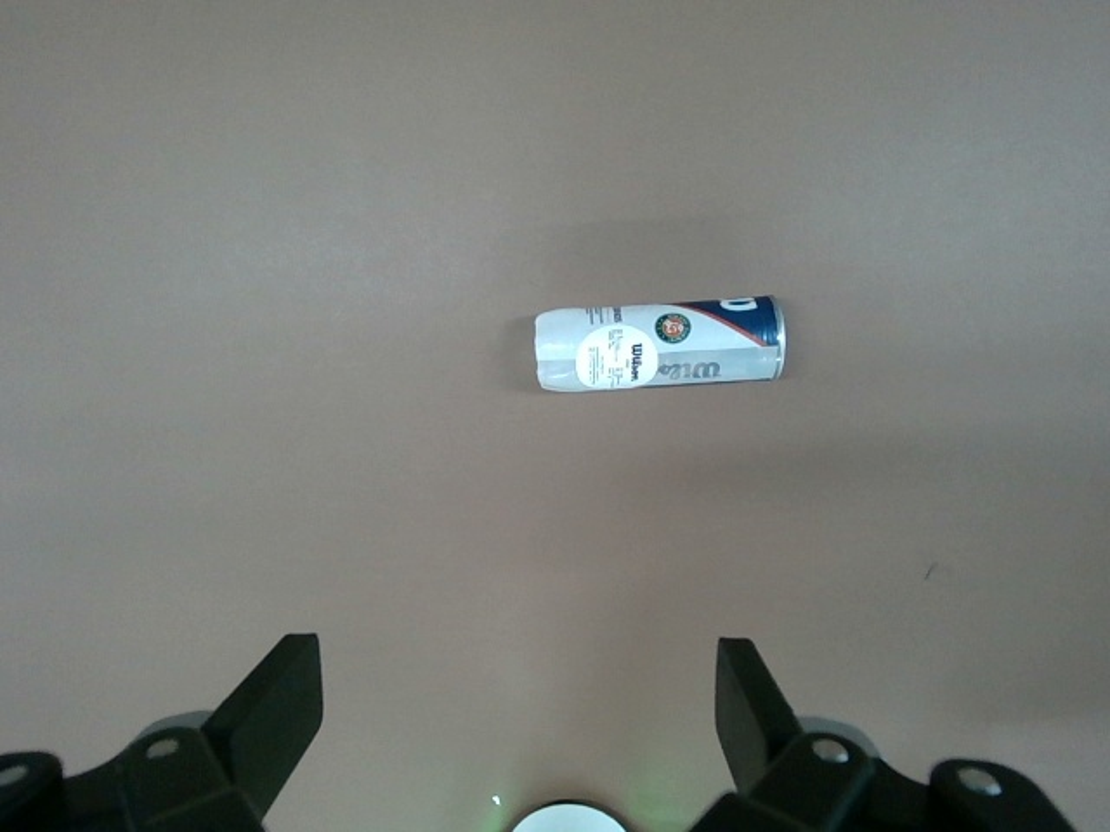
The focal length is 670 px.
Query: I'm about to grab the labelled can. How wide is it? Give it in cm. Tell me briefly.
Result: About 6.8 centimetres, judging by the image.
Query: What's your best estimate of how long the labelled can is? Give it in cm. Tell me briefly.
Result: I'd put the labelled can at 21.0 centimetres.
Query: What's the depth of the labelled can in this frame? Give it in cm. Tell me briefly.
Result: Depth: 56.4 centimetres.
